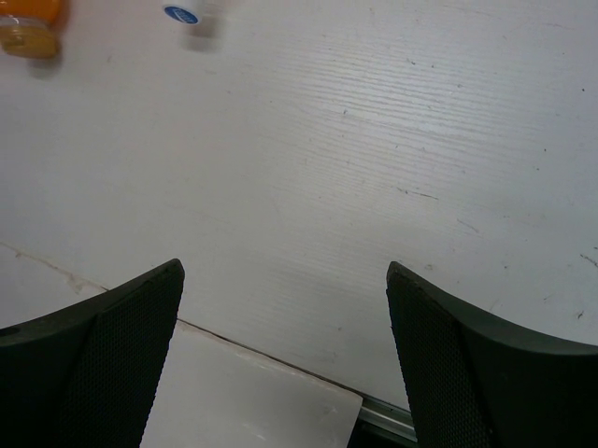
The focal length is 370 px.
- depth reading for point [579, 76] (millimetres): 239
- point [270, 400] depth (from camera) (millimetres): 290
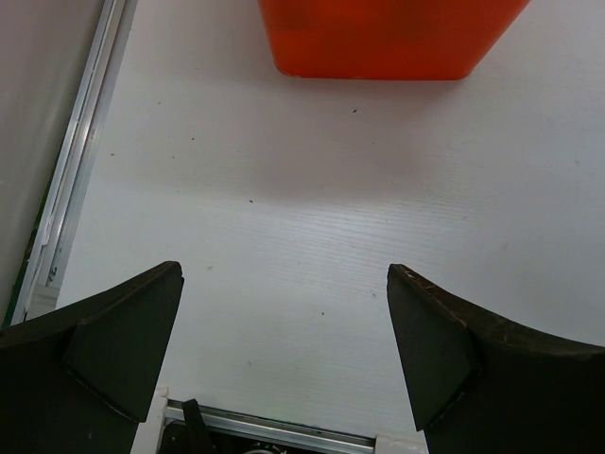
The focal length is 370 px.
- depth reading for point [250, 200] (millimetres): 394
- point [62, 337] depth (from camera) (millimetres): 77
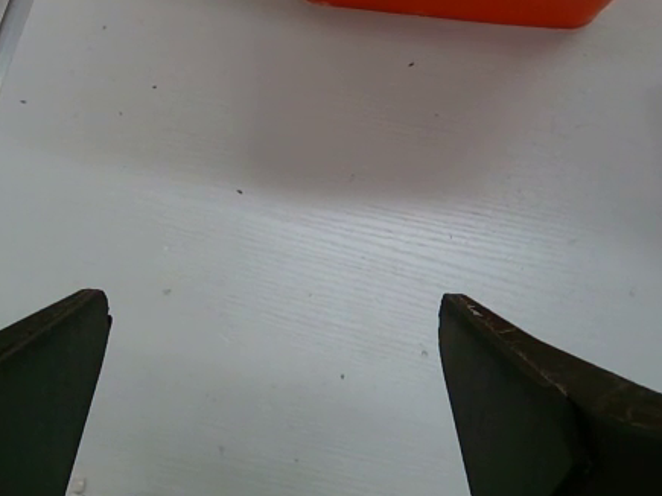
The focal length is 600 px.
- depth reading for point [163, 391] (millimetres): 371
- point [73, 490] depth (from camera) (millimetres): 350
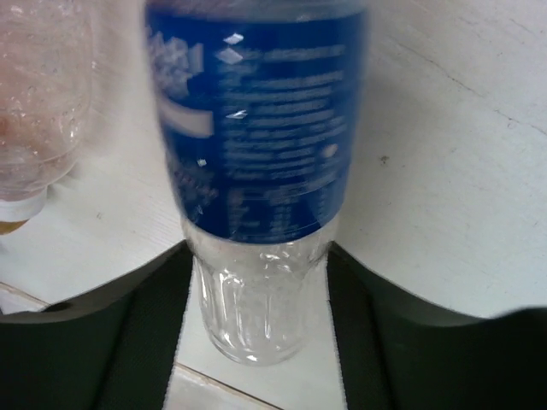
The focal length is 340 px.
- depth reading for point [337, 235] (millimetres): 188
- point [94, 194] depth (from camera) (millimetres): 217
